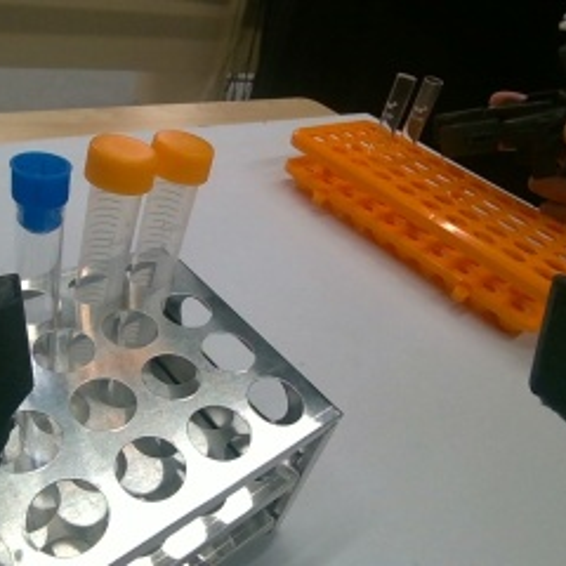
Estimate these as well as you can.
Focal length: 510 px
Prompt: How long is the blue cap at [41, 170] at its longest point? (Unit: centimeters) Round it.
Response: 2 cm.

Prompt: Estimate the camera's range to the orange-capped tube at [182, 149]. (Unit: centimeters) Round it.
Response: About 16 cm from the camera.

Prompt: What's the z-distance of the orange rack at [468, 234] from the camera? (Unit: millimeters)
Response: I'd say 353 mm.

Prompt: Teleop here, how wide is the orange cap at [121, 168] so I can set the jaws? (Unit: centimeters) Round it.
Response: 2 cm wide.

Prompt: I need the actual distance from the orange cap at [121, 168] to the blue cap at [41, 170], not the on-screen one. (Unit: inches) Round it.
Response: ~1 in

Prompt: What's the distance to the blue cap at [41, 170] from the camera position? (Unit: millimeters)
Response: Somewhere near 140 mm.

